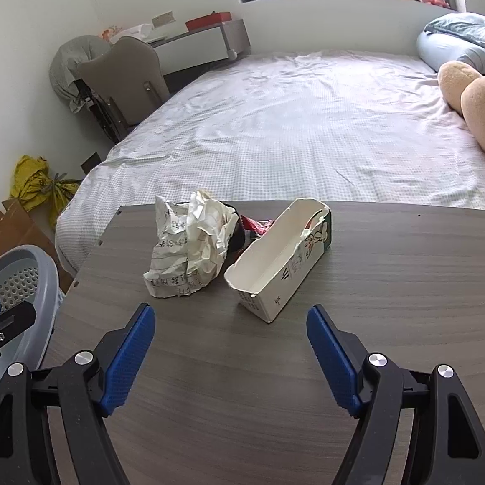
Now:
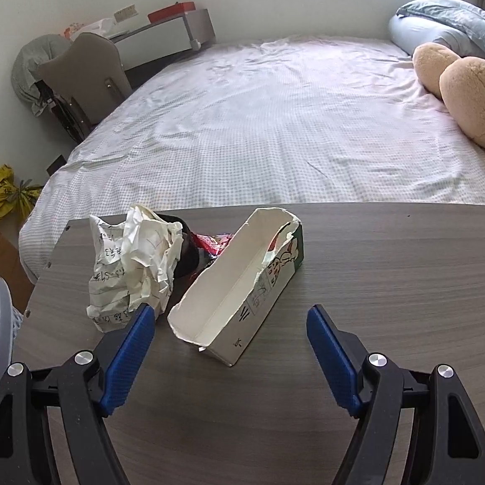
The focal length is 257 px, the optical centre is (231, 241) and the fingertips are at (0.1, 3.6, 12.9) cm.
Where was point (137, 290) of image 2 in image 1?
[195, 257]
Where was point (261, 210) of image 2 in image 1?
[301, 200]
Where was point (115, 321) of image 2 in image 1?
[171, 283]
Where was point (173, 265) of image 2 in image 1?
[228, 238]
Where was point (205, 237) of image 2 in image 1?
[252, 220]
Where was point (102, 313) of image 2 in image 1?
[161, 275]
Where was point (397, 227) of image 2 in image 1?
[410, 223]
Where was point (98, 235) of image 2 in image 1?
[165, 211]
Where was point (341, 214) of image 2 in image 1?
[363, 211]
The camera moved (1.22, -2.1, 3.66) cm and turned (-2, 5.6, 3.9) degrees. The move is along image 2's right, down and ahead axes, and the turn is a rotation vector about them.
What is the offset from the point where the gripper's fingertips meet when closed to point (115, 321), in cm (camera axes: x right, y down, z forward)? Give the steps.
Match in image 1: (171, 283)
Lens distortion: too large to triangulate
Estimated depth ≈ 14.2 cm
Right of the camera ≈ -7.2 cm
Down from the camera ≈ 4.9 cm
From the fingertips = (right, down, depth) - fingertips = (-7.2, 4.9, 14.2) - (0.1, 3.6, 12.9) = (-7.3, 1.3, 1.3) cm
Between the fingers? no
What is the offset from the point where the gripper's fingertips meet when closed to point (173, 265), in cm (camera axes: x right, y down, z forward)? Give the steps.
Match in image 1: (228, 238)
Lens distortion: small
Without the rotation = (228, 238) rotated by (2, -5.6, -3.9) degrees = (202, 230)
Disparity in y = 230 - 265 = -35 px
Pixels from centre = 230 - 241 = -11 px
Depth = (focal length · move down - pixels from centre · move ahead) / disparity = (257 · (-2.1) - (-11) · 3.66) / (-35) = (-539.7 - (-40.26)) / (-35) = -499.44 / (-35) = 14.3 cm
Right of the camera = (x - centre x) · depth / focal length = (173 - 231) · 14.3 / 257 = -3.2 cm
Down from the camera = (y - centre y) · depth / focal length = (265 - 241) · 14.3 / 257 = 1.3 cm
From the fingertips = (right, down, depth) - fingertips = (-3.2, 1.3, 14.3) - (0.1, 3.6, 12.9) = (-3.3, -2.3, 1.4) cm
Between the fingers? no
